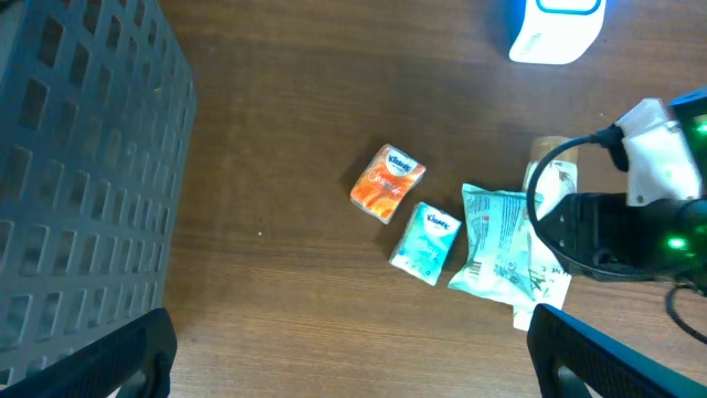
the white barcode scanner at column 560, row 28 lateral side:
right
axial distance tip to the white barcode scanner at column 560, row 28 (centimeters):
37.8
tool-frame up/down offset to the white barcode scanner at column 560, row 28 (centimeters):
7.0 up
